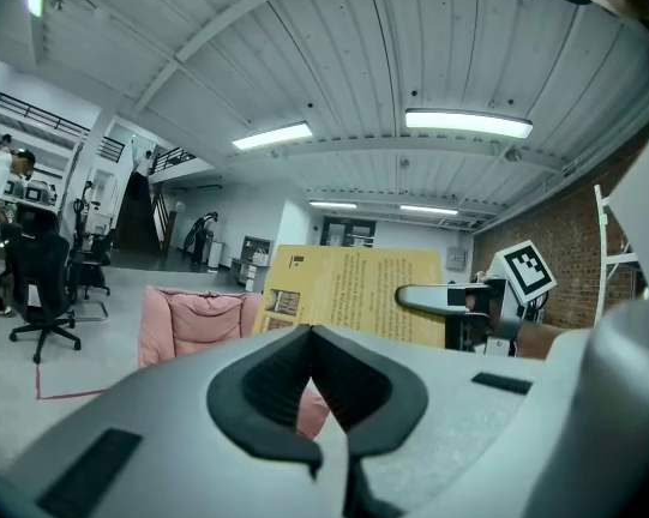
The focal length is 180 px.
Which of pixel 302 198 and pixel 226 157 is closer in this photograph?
pixel 226 157

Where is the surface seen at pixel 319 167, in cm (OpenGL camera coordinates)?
(-7.4, 179.5, -326.9)

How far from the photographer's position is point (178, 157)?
376.3 cm

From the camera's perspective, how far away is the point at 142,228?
130.88 inches

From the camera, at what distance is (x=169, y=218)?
3789 mm

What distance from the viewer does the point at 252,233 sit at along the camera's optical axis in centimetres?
422.8

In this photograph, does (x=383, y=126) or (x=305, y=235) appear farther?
(x=305, y=235)

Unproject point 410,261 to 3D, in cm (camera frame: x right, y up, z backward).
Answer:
(11.7, -0.6, -23.8)

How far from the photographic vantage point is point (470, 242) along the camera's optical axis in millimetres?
4678

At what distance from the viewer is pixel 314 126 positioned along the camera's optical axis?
2101 mm

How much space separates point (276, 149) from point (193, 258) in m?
3.610

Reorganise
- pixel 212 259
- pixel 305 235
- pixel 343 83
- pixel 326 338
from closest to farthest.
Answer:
pixel 326 338 < pixel 343 83 < pixel 212 259 < pixel 305 235

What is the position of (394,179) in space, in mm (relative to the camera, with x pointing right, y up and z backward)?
(1391, 1535, -3254)

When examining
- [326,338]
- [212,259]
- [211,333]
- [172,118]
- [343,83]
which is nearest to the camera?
[326,338]

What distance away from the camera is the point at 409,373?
0.060 m

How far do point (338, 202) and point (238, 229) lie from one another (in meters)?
2.673

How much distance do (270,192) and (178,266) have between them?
9.193ft

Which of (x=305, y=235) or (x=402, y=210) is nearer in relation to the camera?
(x=402, y=210)

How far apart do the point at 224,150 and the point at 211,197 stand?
6.973 ft

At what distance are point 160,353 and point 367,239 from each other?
5327 mm

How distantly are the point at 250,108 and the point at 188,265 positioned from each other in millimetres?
3665

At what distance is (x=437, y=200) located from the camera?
12.180ft

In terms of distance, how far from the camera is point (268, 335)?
9.4 cm
